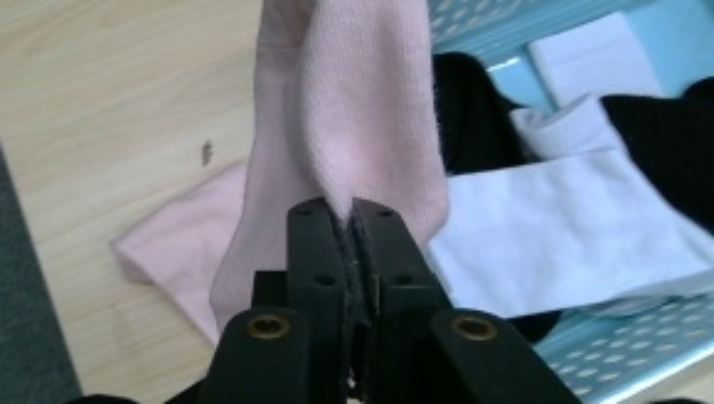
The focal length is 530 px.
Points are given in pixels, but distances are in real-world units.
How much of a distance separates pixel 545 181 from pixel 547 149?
19 millimetres

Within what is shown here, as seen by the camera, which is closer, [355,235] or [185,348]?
[355,235]

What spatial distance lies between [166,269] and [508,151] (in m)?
0.203

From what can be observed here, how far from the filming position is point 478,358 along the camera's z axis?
0.223 feet

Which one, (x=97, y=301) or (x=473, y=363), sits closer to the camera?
(x=473, y=363)

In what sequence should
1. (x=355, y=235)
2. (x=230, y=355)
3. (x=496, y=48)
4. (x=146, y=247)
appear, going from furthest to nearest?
(x=496, y=48) → (x=146, y=247) → (x=355, y=235) → (x=230, y=355)

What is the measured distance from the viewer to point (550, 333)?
1.021 ft

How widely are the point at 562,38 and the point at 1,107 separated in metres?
0.351

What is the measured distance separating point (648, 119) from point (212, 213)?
246 mm

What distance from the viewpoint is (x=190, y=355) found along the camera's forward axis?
0.926 ft

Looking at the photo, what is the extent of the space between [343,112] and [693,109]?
27.2 centimetres

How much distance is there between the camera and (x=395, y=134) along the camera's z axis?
0.126m

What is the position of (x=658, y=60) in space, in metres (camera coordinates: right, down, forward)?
(0.192, -0.091, 0.371)

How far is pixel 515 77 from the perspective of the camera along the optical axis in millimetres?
352

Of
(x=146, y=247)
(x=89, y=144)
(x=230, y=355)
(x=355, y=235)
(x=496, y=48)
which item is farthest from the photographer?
(x=496, y=48)

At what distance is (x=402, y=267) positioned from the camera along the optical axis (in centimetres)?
8.7

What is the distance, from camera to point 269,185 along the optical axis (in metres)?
0.142

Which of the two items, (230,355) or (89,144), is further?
(89,144)

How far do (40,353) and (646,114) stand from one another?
901 millimetres

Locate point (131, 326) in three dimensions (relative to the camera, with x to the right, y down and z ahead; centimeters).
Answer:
(-12.5, 6.9, 28.1)

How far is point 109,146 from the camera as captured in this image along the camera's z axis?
0.304 m

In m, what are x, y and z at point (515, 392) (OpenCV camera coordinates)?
(0.018, 0.022, 0.062)

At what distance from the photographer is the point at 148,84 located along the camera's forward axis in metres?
0.317
